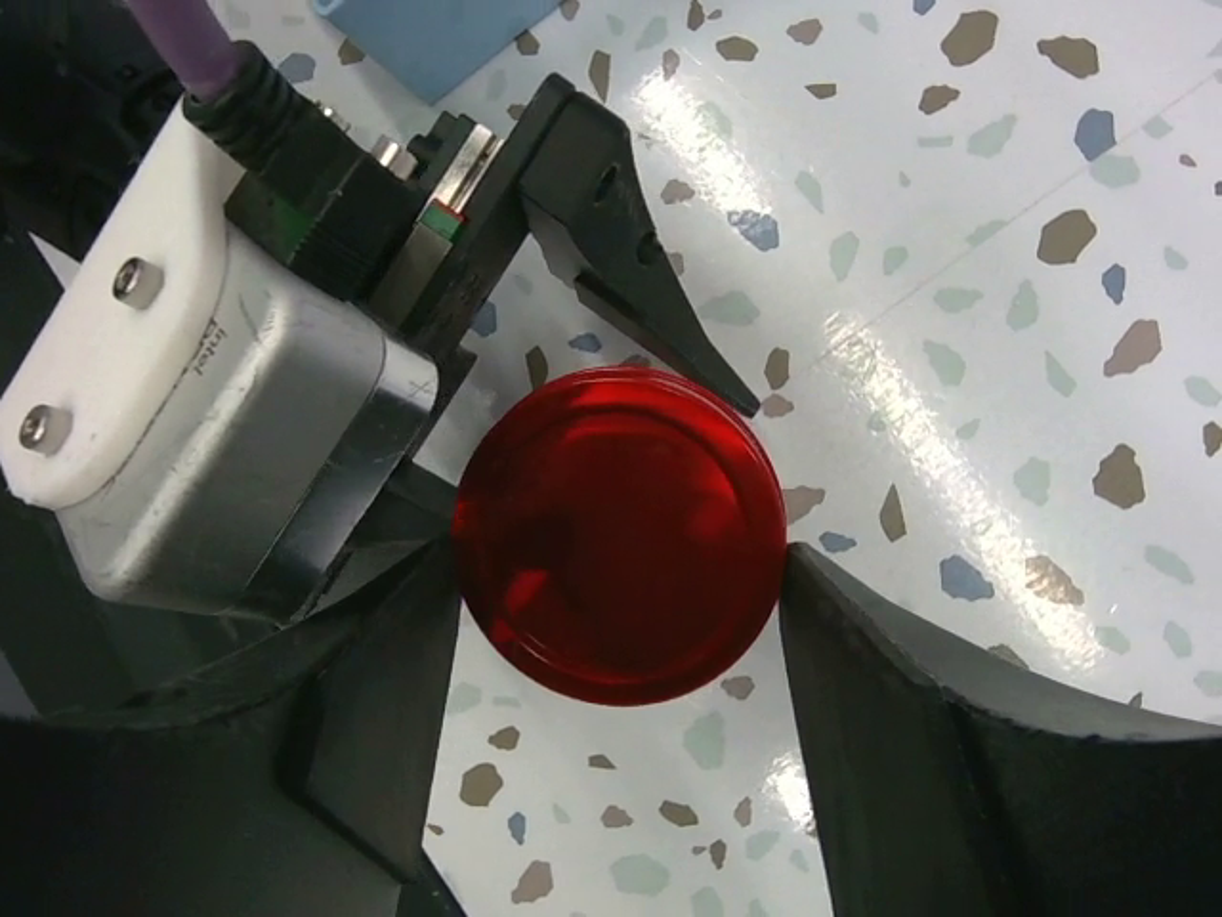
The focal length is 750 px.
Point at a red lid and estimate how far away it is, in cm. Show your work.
Location: (621, 514)
Edges: (619, 367), (619, 703)
Span in the image = 703 − 367 = 336 px
Physical span ≈ 6.4 cm
Depth = focal length × physical span ÷ span in the image = 750 × 6.4 ÷ 336 = 14.3 cm
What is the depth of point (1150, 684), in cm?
23.4
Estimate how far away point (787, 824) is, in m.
0.257
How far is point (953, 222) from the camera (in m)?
0.241
